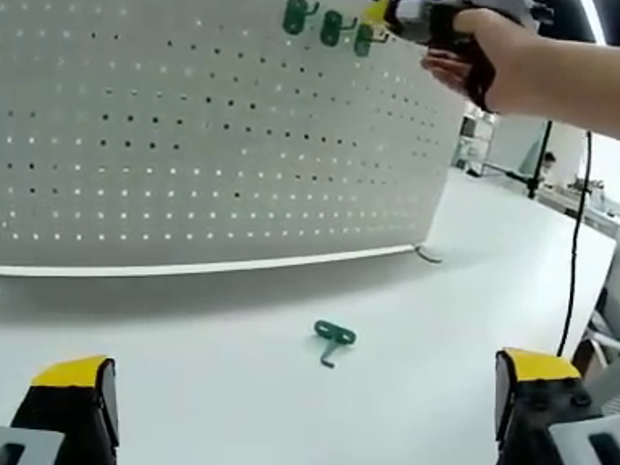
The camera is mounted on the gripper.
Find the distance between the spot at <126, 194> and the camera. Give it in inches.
The spot at <126, 194> sits about 12.5 inches away.
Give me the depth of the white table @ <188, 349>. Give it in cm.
Its depth is about 28.7 centimetres.
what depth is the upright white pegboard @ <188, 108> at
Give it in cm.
Looks like 31.3 centimetres.
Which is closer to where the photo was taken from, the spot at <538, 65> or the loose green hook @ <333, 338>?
Going with the spot at <538, 65>.
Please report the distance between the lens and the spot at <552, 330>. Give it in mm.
432 millimetres, roughly.
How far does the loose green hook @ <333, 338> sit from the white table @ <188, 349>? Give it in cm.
Close to 14.7 centimetres.
